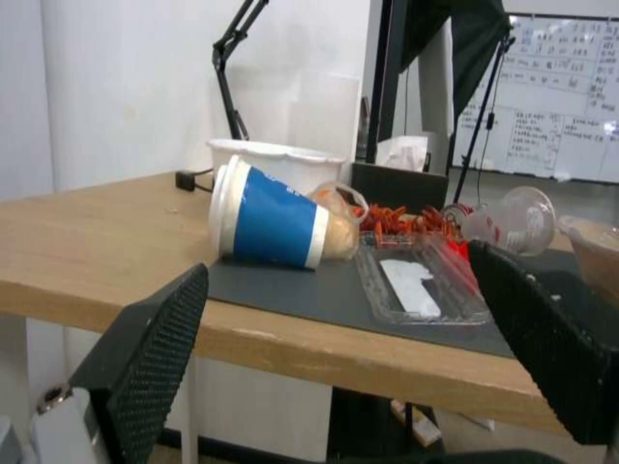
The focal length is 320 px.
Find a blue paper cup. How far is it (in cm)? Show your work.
Position in the image: (263, 221)
Edges: (211, 202), (326, 223)
Span in the image = √((326 - 211)² + (223 - 202)²) = 117 px
Actual span ≈ 12.2 cm
Depth = focal length · actual span / span in the image = 320 · 12.2 / 117 = 33.4 cm
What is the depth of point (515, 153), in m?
2.39
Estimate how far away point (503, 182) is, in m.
2.69
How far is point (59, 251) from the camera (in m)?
0.32
